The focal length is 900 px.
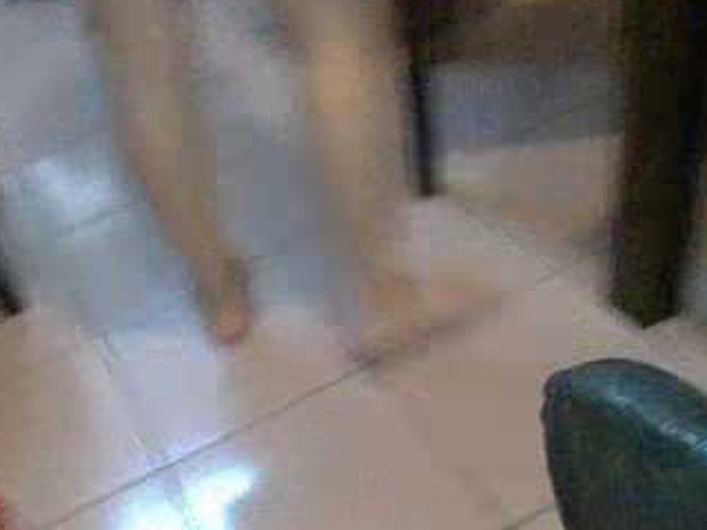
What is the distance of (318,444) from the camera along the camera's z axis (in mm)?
1001

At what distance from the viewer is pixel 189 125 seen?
3.354 feet

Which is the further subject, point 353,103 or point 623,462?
point 353,103

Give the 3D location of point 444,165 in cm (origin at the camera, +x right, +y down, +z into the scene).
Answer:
(12.8, -14.1, 134.7)

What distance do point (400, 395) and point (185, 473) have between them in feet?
0.86

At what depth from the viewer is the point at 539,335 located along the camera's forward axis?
1.07m

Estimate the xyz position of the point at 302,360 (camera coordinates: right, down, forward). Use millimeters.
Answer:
(-63, 118, 1103)

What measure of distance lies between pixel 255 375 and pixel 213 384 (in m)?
0.05

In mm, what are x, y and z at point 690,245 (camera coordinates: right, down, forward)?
(341, -17, 983)

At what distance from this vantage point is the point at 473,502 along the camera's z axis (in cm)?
92.1

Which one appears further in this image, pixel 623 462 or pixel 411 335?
pixel 411 335

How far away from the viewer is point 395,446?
984 millimetres

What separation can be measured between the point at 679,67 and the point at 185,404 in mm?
636

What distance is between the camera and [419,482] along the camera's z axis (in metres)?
0.95

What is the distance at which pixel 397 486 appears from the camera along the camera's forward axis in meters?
0.95

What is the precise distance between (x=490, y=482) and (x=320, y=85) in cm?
45.6

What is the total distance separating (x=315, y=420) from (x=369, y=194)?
264 mm

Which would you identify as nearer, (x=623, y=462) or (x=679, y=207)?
(x=623, y=462)

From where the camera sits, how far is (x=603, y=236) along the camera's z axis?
46.40 inches

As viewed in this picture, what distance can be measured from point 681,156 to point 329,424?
0.45 meters

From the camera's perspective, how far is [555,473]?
0.338ft
